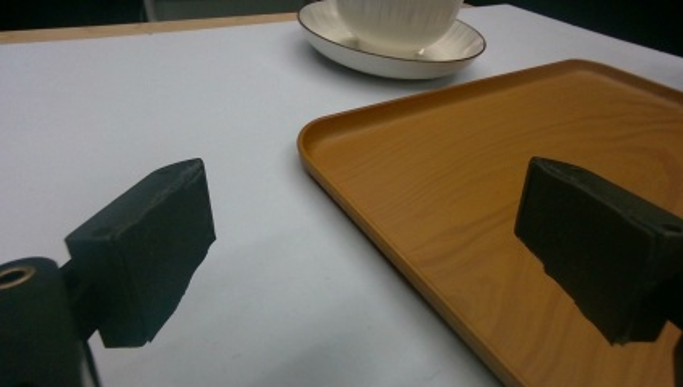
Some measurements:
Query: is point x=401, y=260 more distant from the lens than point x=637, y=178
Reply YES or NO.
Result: NO
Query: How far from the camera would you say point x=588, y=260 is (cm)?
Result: 7.3 centimeters
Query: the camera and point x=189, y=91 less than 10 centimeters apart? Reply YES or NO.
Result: NO
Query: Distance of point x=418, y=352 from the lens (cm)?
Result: 13.1 centimeters
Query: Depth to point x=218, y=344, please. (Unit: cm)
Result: 12.6 centimeters
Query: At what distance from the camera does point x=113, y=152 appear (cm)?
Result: 20.0 centimeters
